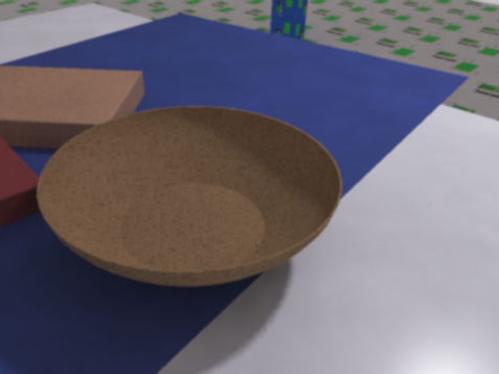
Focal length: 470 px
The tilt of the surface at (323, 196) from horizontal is 53°.
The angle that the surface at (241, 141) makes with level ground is 47°.
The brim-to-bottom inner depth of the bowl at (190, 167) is 1.6 inches.
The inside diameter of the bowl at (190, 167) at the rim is 6.5 inches.
